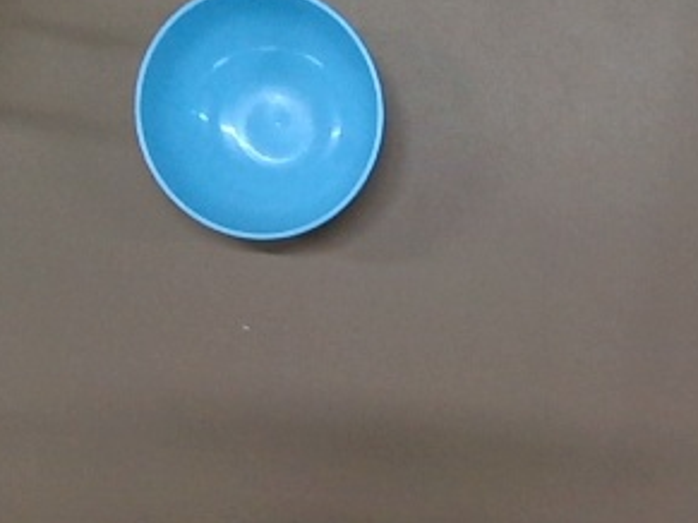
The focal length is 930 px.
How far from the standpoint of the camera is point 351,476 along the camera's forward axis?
57.8 cm

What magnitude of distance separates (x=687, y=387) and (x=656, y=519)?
0.284 ft

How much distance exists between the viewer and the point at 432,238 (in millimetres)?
565

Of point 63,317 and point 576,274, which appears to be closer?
point 576,274

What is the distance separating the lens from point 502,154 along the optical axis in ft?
1.831

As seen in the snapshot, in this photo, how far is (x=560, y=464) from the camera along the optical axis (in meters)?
0.561

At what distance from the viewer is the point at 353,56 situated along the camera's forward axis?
52.4 centimetres

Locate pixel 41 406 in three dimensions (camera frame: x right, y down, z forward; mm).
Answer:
(-191, 92, 599)

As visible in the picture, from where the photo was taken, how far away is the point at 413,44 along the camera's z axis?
22.10 inches

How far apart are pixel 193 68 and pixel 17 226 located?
152 millimetres

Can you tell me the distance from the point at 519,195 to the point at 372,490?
20.4 centimetres

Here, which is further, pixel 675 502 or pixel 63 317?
pixel 63 317

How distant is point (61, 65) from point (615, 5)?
12.86 inches

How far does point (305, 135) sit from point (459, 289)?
0.417ft

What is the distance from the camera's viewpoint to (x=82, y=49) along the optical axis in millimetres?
585

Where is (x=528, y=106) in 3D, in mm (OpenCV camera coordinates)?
(107, -90, 555)

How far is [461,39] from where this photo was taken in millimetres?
558

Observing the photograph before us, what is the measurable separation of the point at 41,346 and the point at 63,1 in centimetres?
20.6

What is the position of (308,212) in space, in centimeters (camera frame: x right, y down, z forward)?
(-2.2, -2.7, 54.3)

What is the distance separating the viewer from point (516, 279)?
0.560 metres

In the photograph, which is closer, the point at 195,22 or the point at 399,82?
the point at 195,22
